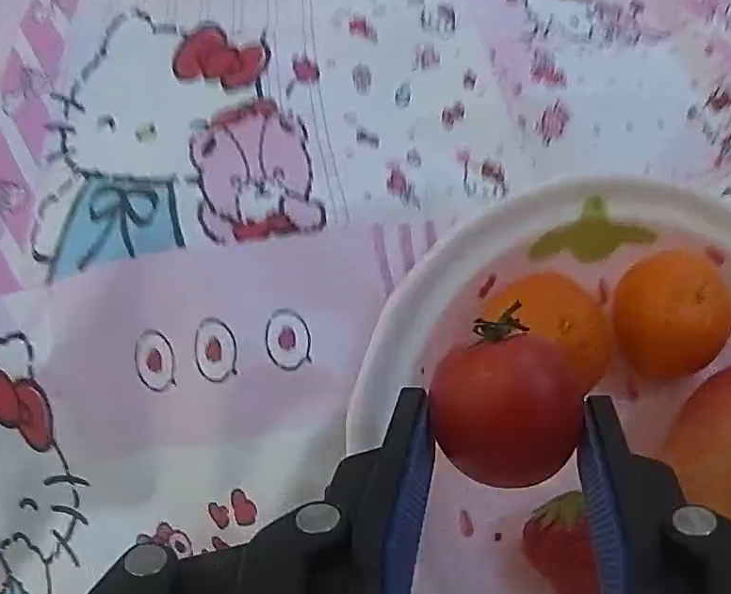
1. Find the distance between the white plate near <385, 319> and the camera.
(A) 18 centimetres
(B) 35 centimetres
(C) 9 centimetres
(D) 4 centimetres
A
2. The point at <644, 538> — depth?
(A) 7 centimetres
(B) 14 centimetres
A
3. How much distance lies between the red tomato near <508, 409> and the white plate near <385, 319>, point to point?
(A) 2 centimetres
(B) 5 centimetres
(C) 3 centimetres
(D) 8 centimetres
D
4. Compare the point at <419, 316> with the point at <403, 459>: which one is closer to the camera?
(A) the point at <419, 316>
(B) the point at <403, 459>
B
5. Which of the red tomato near <508, 409> or the point at <566, 316> is the shorter distance from the camera?
(A) the red tomato near <508, 409>
(B) the point at <566, 316>
A
6. What's the depth of the point at <74, 256> in this frame?
(A) 13 centimetres
(B) 6 centimetres
(C) 9 centimetres
(D) 18 centimetres
D
7. Estimate the camera's range to the point at <553, 513>.
(A) 16 centimetres
(B) 27 centimetres
(C) 44 centimetres
A
